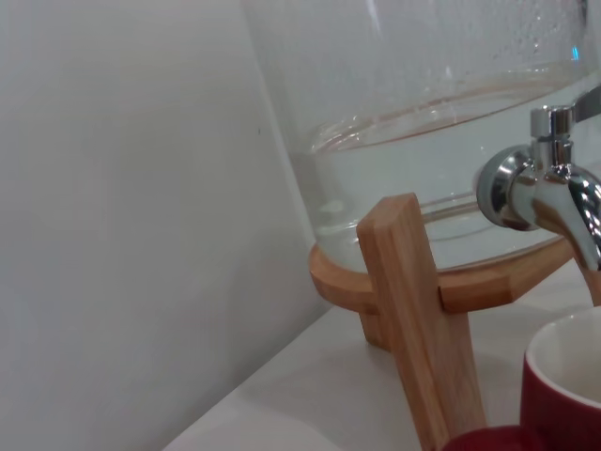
Would you say the spot at [561, 171] or the spot at [215, 151] is farther from the camera? Answer in a sentence.
The farther one is the spot at [215, 151].
From where this photo was taken, how far away is the faucet at [547, 194]? Tell me briefly.
Around 20.1 centimeters.
Depth to the spot at [430, 228], please. Tell me briefly.
Close to 24.6 centimeters.
Kindly provide the distance between the faucet at [547, 194] and the spot at [281, 329]. Tell me briefly.
Best guess: 30.4 centimeters.
